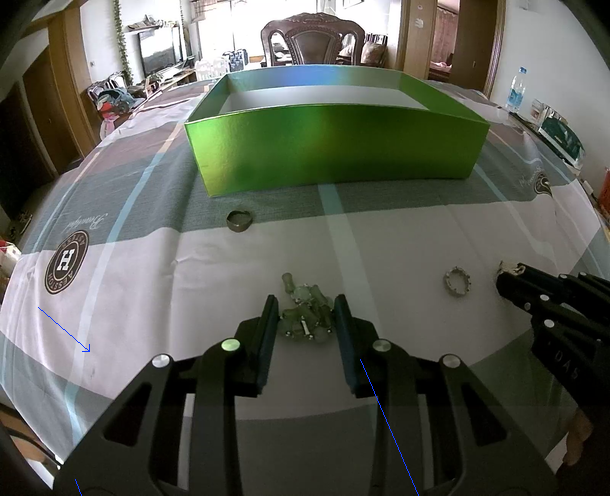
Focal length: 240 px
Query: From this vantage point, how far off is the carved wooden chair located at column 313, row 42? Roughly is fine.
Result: 741 mm
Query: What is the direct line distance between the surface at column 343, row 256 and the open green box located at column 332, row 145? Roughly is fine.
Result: 85 mm
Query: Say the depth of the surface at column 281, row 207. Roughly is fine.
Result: 184 mm
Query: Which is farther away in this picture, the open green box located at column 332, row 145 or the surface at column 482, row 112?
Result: the surface at column 482, row 112
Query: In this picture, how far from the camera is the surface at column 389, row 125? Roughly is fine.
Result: 159 mm
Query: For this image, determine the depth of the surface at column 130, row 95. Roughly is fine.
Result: 1947 mm
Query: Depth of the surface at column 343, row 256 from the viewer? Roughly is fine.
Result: 154 mm
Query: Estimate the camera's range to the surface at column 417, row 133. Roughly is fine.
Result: 166 mm
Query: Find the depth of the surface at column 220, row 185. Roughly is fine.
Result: 183 mm
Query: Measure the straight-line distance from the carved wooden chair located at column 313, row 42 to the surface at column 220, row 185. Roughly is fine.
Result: 993 mm
